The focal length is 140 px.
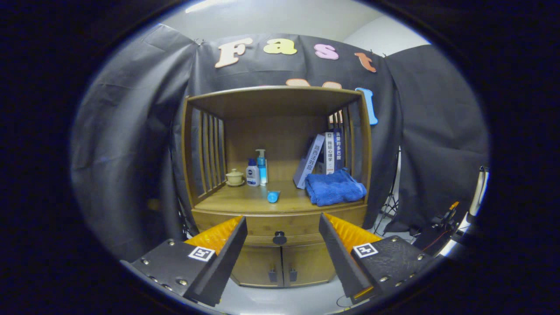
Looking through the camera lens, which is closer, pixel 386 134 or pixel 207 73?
pixel 207 73

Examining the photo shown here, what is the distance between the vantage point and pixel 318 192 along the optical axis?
380mm

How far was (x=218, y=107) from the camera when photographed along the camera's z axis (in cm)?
44.3

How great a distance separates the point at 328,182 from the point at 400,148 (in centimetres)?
100.8

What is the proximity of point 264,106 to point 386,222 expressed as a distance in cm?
155.8

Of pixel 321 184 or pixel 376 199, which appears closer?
pixel 321 184

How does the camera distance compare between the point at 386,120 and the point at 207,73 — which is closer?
the point at 207,73

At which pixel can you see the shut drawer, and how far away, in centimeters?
(280, 227), 35.7 centimeters

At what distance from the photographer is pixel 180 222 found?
61.8cm

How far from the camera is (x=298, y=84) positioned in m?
0.720

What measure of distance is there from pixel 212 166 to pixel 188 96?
0.334 meters

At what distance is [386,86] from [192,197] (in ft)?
4.918

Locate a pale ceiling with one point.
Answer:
(271, 17)

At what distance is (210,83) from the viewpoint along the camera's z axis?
684 mm

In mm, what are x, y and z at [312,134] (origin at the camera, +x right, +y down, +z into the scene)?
(147, -171, 705)

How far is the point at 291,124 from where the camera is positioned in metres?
0.697

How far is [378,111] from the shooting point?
808 millimetres

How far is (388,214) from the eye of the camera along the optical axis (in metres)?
1.083

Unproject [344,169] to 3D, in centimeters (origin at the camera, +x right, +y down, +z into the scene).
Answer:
(22.8, 2.4, 49.5)

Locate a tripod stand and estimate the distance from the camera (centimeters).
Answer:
(390, 203), 105.2 centimeters
